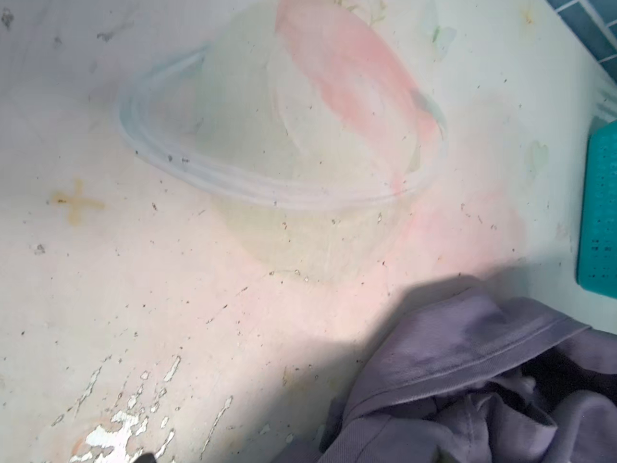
Prompt: Quick one: depth of the spot at pixel x=568, y=294 (inches)? No need to be exact. Tell me briefly.
Response: I'd say 18 inches.

Prompt: how far away is the spot at pixel x=536, y=276 from the spot at pixel x=313, y=231
Report lengths in inches. No need to be exact. Tell me briefly.
Response: Straight line: 13 inches.

Prompt: From where this photo was taken, how far away is the spot at pixel x=131, y=93 (inches)? No need to be exact. Tell me briefly.
Response: The camera is 7 inches from the spot at pixel x=131, y=93.

Prompt: In terms of distance from the camera, does the spot at pixel x=445, y=134 exceed the spot at pixel x=343, y=260? Write 1 for yes and 0 for no.
Response: 1

Prompt: How far does the spot at pixel x=568, y=294 sit from the spot at pixel x=131, y=93 (inches)? No need to be exact. Tell me briefly.
Response: Somewhere around 21 inches.

Prompt: Which is the more distant of the spot at pixel x=424, y=240 and the spot at pixel x=313, y=231? Tell me briefly.
Response: It's the spot at pixel x=424, y=240.

